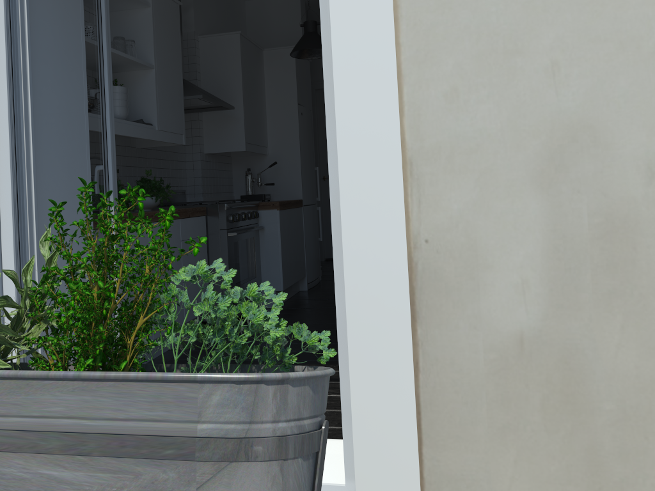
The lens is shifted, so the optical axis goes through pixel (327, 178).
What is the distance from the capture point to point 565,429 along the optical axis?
1348 millimetres

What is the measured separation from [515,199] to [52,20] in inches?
468

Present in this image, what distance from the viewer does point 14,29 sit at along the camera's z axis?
6.54 feet

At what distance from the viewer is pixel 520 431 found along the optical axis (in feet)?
4.49

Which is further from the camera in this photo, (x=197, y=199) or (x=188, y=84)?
(x=197, y=199)

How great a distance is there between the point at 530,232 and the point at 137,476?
1106 mm

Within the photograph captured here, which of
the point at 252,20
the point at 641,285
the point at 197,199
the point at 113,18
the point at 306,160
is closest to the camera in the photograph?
the point at 641,285

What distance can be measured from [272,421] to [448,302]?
985 millimetres

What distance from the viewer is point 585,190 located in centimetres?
135

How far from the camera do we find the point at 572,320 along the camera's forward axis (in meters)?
1.35

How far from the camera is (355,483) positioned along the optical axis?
1541mm

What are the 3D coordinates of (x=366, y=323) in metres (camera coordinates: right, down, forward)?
(0.11, 0.40, 1.54)

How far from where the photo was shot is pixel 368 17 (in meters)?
1.55

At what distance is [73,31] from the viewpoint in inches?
429

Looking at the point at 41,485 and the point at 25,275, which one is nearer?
the point at 41,485

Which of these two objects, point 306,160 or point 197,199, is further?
point 306,160

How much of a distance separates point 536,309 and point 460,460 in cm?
42

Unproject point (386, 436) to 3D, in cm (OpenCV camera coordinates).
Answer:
(16, 70, 153)

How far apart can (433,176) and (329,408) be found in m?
1.46

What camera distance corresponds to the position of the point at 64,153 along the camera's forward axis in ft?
34.8

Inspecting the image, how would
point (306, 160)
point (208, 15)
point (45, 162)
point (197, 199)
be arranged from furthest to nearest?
point (45, 162) > point (306, 160) > point (208, 15) > point (197, 199)

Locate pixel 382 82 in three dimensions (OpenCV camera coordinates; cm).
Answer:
(15, -26, 154)

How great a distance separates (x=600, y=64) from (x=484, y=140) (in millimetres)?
322
